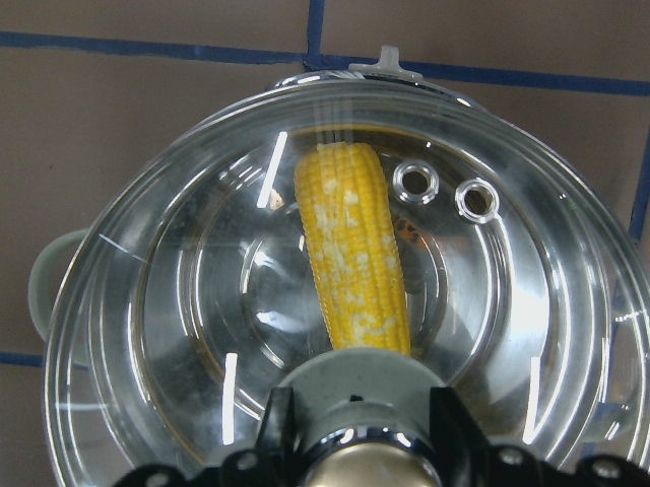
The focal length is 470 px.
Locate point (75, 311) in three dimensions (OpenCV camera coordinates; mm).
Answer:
(-110, 31, 201)

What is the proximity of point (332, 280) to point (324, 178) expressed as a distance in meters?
0.055

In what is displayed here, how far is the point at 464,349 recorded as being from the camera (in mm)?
288

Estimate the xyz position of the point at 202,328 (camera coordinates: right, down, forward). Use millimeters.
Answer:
(-77, 53, 281)

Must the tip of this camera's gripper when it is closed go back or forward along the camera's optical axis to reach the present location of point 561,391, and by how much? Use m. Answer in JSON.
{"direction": "forward", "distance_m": 0.071}

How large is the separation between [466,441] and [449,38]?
27.5 cm

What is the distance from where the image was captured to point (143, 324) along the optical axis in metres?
0.238

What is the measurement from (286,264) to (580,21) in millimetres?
253

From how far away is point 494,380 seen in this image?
0.271m

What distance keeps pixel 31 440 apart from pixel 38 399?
0.125ft

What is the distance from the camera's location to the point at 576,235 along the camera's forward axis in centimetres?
21.2

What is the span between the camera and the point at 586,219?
20.4 cm

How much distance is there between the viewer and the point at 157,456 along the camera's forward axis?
0.226 m

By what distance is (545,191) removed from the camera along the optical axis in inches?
8.23

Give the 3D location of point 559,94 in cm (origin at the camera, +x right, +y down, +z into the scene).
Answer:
(15.6, -10.0, 32.1)

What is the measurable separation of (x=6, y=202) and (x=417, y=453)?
34.7 cm

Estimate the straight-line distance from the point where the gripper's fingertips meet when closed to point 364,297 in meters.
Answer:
0.096

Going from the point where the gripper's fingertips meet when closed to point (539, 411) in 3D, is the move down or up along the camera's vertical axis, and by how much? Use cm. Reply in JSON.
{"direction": "down", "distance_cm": 2.6}

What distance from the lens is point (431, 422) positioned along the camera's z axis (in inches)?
6.02

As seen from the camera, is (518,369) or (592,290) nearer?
(592,290)

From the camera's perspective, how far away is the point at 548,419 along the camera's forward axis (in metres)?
0.231

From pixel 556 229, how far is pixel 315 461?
0.502ft

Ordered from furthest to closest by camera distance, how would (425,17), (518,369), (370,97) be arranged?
(425,17) > (518,369) > (370,97)

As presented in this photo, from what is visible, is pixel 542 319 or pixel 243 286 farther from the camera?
pixel 243 286

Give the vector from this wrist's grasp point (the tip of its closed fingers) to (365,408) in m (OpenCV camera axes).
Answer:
(0.000, -0.006, -0.010)

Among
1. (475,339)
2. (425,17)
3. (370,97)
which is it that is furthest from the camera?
(425,17)

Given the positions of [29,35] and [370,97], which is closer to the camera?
[370,97]
